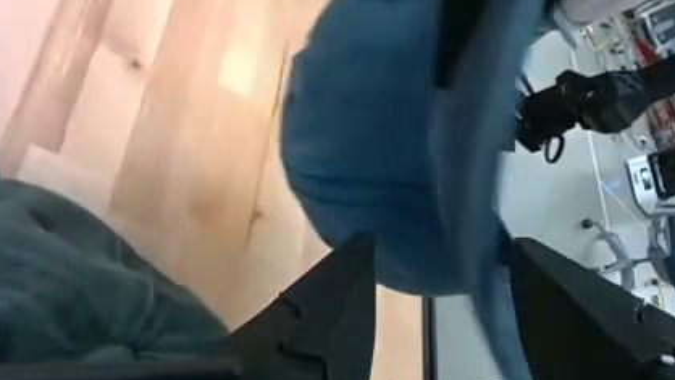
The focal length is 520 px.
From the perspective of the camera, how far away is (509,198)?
249.6 cm

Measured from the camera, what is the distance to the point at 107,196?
0.966 ft

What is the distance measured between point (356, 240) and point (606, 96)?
2.061ft

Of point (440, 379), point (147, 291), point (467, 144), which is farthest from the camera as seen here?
point (440, 379)

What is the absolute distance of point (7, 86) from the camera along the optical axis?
0.900ft

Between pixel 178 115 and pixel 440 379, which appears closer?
pixel 178 115

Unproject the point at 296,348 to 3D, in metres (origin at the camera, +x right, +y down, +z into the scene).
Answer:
(-0.005, 0.019, 0.064)

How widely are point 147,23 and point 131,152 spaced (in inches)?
3.53

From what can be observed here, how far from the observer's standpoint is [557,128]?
68.9 centimetres

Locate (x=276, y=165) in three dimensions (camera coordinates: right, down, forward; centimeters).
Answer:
(-4.2, -1.8, 38.6)

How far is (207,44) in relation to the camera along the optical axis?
373 mm

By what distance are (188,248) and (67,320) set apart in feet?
0.42

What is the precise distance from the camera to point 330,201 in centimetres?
15.5

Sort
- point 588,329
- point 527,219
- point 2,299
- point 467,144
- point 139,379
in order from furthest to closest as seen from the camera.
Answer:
point 527,219
point 2,299
point 467,144
point 588,329
point 139,379

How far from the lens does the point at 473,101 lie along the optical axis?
11.2 centimetres

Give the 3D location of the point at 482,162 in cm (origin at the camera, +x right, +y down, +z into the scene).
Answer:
(3.0, -0.6, 10.7)

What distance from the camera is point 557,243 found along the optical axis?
2.75 m

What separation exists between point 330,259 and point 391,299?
35.4cm

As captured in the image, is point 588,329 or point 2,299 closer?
point 588,329

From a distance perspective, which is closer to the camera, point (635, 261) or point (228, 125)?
point (228, 125)

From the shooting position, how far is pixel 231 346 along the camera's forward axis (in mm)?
65

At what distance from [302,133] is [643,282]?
3536mm
